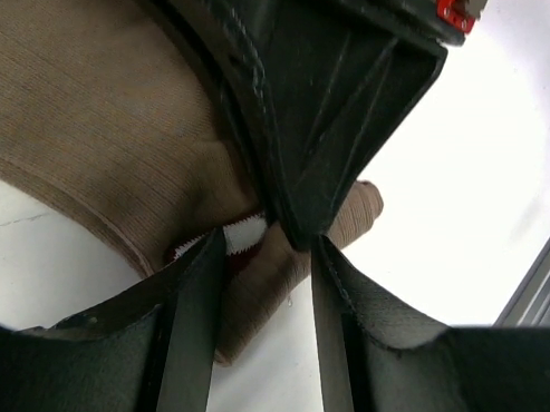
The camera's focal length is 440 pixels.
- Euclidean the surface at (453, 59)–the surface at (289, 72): 19.2 centimetres
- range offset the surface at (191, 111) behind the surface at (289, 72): 5.0 centimetres
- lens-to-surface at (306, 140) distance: 12.8 centimetres
